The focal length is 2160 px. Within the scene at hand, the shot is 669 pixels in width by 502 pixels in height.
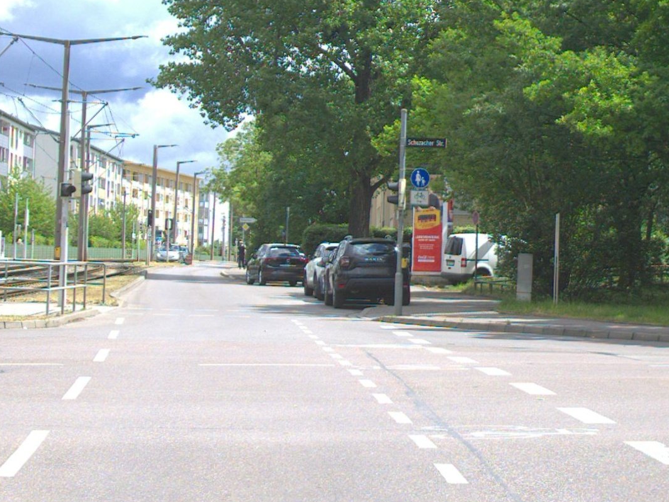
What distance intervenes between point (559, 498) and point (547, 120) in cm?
3364

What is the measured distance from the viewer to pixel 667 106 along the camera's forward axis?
4139 centimetres

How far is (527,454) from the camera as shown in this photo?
1442 cm

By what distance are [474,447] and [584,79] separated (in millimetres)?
28422

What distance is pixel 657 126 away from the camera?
146 ft

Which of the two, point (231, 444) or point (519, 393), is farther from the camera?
point (519, 393)

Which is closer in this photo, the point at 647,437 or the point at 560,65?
the point at 647,437

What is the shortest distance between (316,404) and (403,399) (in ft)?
3.58

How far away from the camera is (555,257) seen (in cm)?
4771

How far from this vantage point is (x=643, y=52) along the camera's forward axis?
47.7 m

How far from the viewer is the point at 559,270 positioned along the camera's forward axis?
48.2m

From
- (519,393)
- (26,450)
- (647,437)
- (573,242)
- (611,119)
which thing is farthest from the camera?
(573,242)

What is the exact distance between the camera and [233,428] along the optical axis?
52.0ft

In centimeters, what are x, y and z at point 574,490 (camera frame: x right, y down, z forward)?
(138, 136, 1234)

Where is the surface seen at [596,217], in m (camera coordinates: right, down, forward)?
(5.97, -0.75, 49.13)

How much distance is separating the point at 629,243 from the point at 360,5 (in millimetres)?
33528

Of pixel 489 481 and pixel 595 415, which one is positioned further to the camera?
pixel 595 415

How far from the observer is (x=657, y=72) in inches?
1660

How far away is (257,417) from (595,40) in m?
31.9

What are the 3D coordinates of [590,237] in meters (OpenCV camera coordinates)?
(5.66, -0.31, 47.61)

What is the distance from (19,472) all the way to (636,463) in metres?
3.91

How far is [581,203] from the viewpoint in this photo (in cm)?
4754

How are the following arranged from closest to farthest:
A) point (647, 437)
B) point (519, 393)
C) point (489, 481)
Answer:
1. point (489, 481)
2. point (647, 437)
3. point (519, 393)
